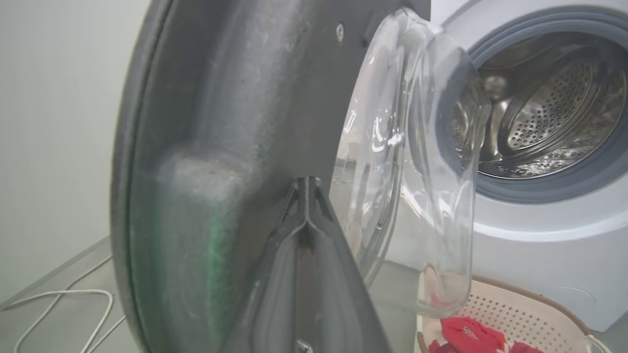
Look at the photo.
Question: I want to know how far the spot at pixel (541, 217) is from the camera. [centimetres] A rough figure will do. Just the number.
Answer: 47

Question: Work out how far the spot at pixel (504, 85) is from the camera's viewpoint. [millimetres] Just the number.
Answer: 692

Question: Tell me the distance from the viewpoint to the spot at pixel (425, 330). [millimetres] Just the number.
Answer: 533

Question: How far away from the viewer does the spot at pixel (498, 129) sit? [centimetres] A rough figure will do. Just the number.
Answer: 75

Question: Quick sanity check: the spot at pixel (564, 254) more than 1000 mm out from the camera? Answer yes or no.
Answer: no

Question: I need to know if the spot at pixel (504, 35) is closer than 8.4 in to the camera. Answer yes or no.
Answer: no

